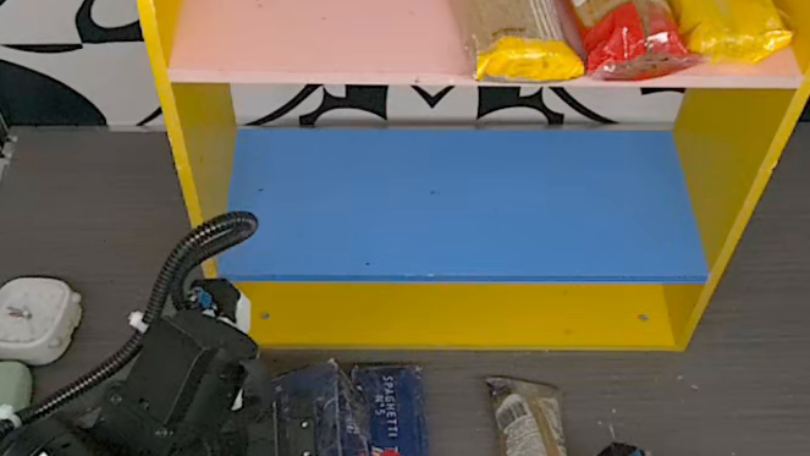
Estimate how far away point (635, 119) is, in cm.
125.0
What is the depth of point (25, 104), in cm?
123.8
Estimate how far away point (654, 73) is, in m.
0.696
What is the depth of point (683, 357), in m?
1.011
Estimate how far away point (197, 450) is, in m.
0.586
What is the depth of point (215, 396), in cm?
55.3
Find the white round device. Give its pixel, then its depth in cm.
(26, 319), 100.1 cm
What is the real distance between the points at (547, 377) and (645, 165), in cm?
25.5
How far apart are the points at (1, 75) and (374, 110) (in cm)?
48.8
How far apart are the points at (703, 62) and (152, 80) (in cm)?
41.9
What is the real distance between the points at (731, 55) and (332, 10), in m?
0.314
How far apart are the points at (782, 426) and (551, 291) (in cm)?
27.8
